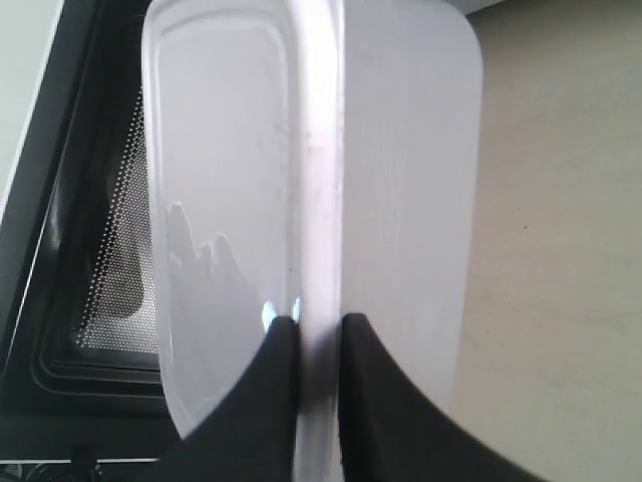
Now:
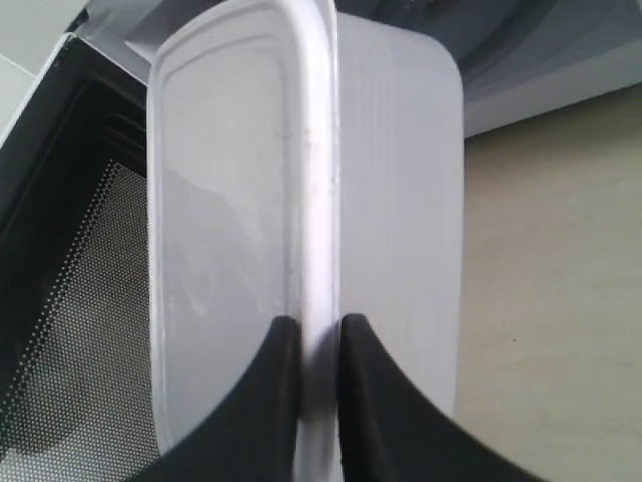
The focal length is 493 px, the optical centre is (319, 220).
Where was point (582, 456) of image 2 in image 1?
[559, 342]
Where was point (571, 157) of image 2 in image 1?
[612, 22]
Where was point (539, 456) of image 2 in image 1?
[522, 337]
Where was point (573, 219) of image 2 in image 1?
[599, 101]
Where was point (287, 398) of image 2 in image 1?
on the gripper
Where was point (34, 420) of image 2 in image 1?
[115, 295]
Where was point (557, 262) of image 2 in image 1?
[573, 151]
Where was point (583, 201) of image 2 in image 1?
[613, 79]
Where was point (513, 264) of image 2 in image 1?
[531, 151]
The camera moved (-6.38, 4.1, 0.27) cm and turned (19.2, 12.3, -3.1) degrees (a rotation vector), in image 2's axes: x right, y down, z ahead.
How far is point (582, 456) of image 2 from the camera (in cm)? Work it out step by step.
Same point in image 1: (559, 342)
Lens distortion: small
Corrected for the turn = (559, 342) rotated by (-19.2, -12.3, 3.1) degrees = (452, 534)
Shift in x = 452 - 582 = -130 px
Pixels from centre = 452 - 319 = 133 px
Depth = (focal length · move right - pixels from centre · move ahead) / shift = (493 · (-6.38) - 133 · 0.27) / (-130) = (-3145.34 - 35.91) / (-130) = -3181.25 / (-130) = 24.5 cm
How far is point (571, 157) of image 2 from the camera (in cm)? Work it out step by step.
Same point in image 1: (612, 22)
Lens distortion: small
Corrected for the turn = (612, 22) rotated by (-19.2, -12.3, 3.1) degrees = (474, 217)
Shift in x = 474 - 571 = -97 px
Pixels from centre = 474 - 319 = 155 px
Depth = (focal length · move right - pixels from centre · move ahead) / shift = (493 · (-6.38) - 155 · 0.27) / (-97) = (-3145.34 - 41.85) / (-97) = -3187.19 / (-97) = 32.9 cm
